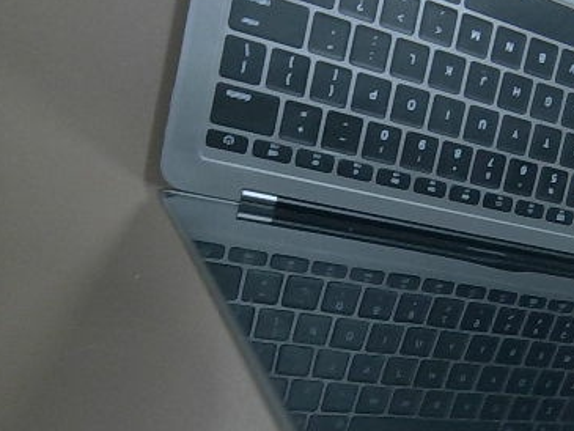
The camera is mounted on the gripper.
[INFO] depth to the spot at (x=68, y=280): 0.295 m
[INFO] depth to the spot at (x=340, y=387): 0.155 m
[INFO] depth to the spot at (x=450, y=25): 0.325 m
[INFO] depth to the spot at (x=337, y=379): 0.160 m
